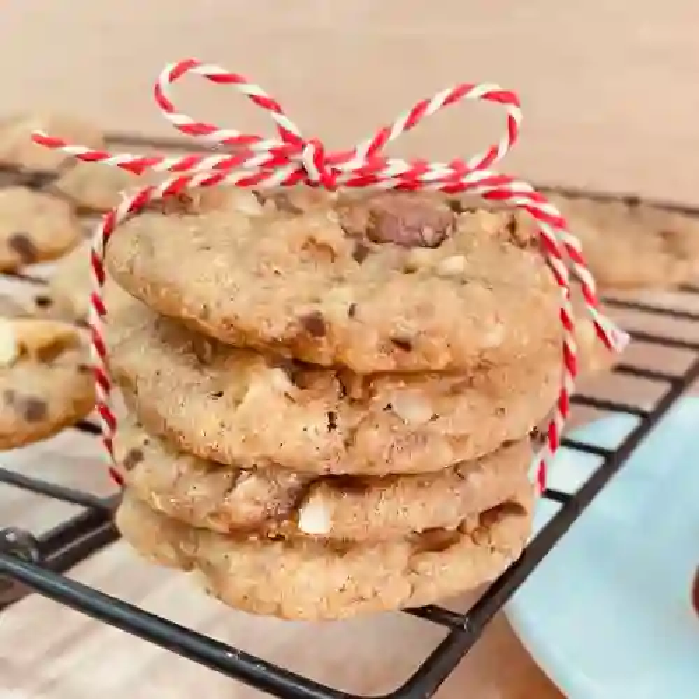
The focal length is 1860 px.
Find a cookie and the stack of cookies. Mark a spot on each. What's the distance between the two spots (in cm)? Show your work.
Cookie: at (350, 280), depth ≈ 30.3 cm
Stack of cookies: at (329, 396), depth ≈ 30.4 cm
Gap across the image ≈ 1.9 cm
Depth gap = 30.4 - 30.3 = 0.1 cm
Straight-line distance = √(gap across the image² + depth gap²) = √(1.9² + 0.1²) = 1.9 cm
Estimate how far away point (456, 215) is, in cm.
33.3
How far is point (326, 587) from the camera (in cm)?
30.6
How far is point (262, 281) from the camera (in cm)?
30.0
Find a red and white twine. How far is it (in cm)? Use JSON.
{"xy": [336, 172], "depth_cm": 32.0}
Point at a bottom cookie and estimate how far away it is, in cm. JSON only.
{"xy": [332, 562], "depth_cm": 30.8}
